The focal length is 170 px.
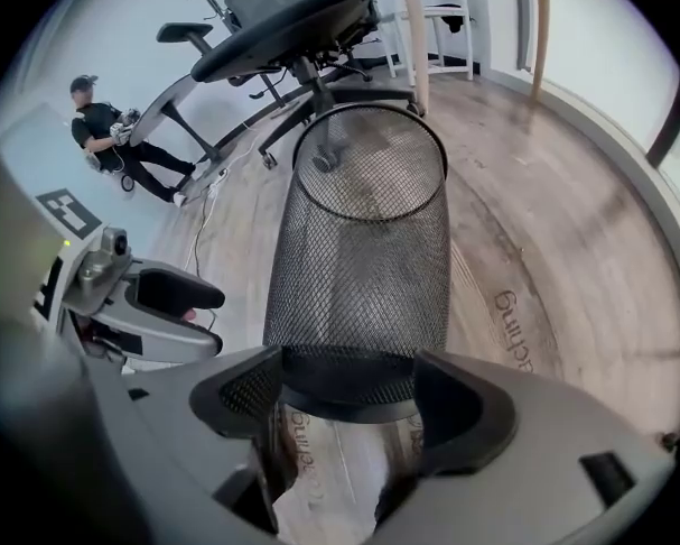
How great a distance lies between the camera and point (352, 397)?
0.272 ft

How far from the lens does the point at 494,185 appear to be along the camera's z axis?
0.885 ft

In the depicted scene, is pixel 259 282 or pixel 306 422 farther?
pixel 259 282

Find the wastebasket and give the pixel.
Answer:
(362, 245)

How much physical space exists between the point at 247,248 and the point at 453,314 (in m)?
0.55

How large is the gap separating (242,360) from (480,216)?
40.5 cm

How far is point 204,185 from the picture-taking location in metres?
1.04

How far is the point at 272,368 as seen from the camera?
7.6 cm

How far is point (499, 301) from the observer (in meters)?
0.21

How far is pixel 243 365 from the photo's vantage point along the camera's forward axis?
0.06 meters

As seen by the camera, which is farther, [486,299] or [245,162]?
[245,162]

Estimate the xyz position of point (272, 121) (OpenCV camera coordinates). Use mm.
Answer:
(-567, -1235, 1063)

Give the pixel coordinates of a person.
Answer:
(102, 126)

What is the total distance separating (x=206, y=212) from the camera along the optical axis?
762mm

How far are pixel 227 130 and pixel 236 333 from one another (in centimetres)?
214.6

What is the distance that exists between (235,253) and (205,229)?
0.39 meters

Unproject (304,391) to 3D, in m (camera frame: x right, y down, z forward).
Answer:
(-0.021, 0.069, 0.086)

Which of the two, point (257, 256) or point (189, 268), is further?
point (189, 268)

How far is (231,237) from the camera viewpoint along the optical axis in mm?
551
